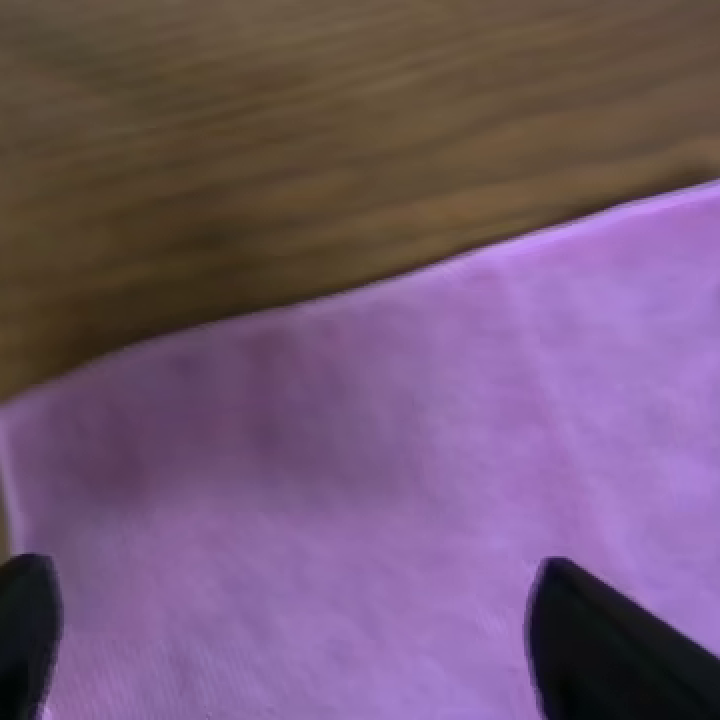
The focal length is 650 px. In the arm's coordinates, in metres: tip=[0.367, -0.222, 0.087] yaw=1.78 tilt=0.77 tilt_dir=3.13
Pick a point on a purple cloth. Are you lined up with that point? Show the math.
Purple cloth: at (299, 481)
Going straight down, the gripper lands at: (217, 573)
Error right in the image ≈ 0.024 m
Error up in the image ≈ 0.027 m
Image right, in the arm's axes = (cos(yaw), sin(yaw)) = (cos(1.78), sin(1.78)) = (-0.208, 0.978)
Image up, in the arm's axes = (-sin(yaw), cos(yaw)) = (-0.978, -0.208)
Move = error right × image right + error up × image up = 0.024 × (-0.208, 0.978) + 0.027 × (-0.978, -0.208) = (-0.031, 0.018) m
Target = tip + move = (0.367, -0.222) + (-0.031, 0.018) = (0.336, -0.204) m
Length of the move = √((-0.031)² + 0.018²) = 0.036 m
Lined up (within 0.02 m)? 0.036 ≥ 0.02, so no
